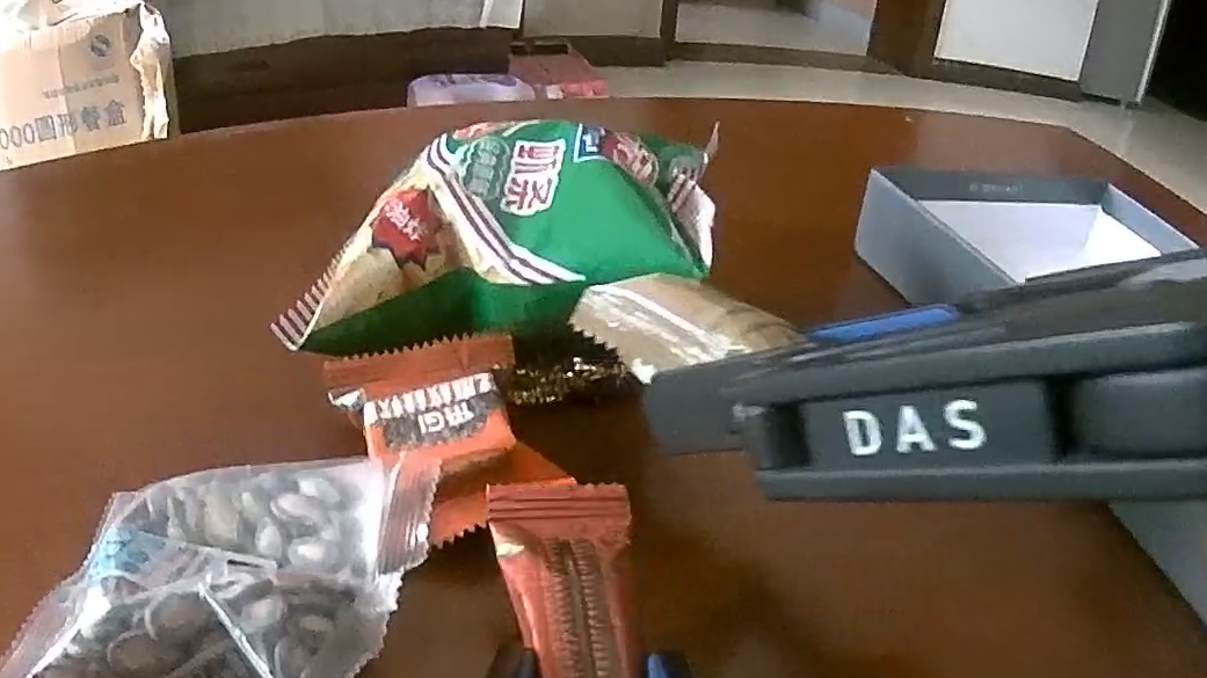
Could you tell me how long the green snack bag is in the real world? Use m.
0.11 m
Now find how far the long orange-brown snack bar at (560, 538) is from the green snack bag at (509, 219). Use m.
0.13 m
